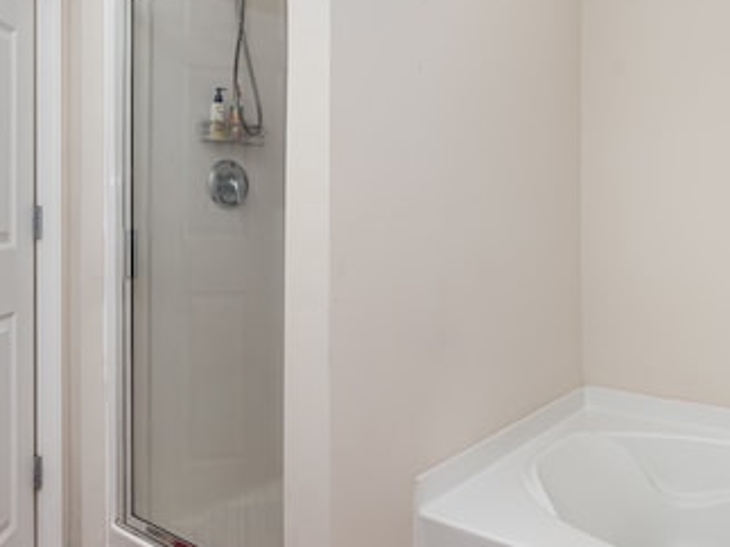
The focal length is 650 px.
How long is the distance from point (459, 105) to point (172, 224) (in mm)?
964

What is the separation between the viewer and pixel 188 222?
2.01 m

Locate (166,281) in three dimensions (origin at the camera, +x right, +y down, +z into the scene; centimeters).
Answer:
(-61, 2, 204)

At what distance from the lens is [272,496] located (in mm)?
1813

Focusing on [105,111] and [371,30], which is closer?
[371,30]

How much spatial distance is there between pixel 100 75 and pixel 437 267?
1.19 metres

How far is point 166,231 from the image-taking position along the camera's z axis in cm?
203

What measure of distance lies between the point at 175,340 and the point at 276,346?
39 centimetres

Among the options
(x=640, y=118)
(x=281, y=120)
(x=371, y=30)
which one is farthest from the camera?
(x=640, y=118)

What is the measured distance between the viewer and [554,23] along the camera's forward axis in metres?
2.01

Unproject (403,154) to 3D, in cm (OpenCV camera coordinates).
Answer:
(9, -27, 145)

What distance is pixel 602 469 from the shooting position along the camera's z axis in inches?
78.0

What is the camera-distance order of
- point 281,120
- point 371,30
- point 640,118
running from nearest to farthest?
point 371,30
point 281,120
point 640,118

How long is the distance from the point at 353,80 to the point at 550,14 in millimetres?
1006

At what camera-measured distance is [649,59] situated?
2076mm

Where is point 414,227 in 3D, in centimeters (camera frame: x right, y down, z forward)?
(12, -11, 150)

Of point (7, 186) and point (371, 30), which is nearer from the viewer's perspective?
point (371, 30)

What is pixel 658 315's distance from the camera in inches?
84.8

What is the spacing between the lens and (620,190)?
2.18 meters

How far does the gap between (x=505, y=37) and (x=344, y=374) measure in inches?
41.8

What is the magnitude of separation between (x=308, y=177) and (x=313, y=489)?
0.63m

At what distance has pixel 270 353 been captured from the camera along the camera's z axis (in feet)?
6.24

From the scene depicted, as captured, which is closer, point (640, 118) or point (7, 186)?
point (7, 186)
